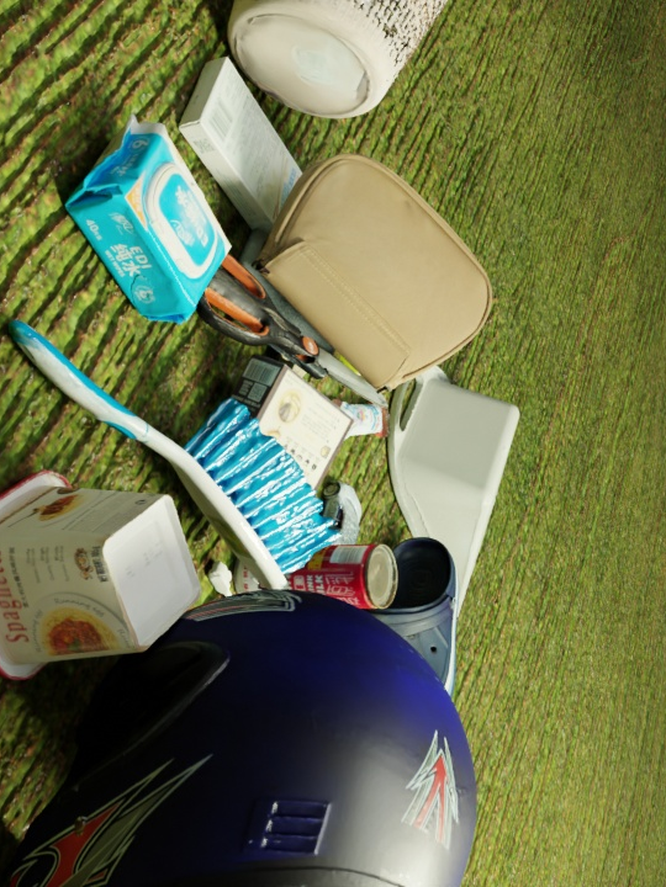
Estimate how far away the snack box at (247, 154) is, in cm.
101.0
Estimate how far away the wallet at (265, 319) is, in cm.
101.8
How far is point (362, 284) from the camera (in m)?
0.950
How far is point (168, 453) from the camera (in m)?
0.816
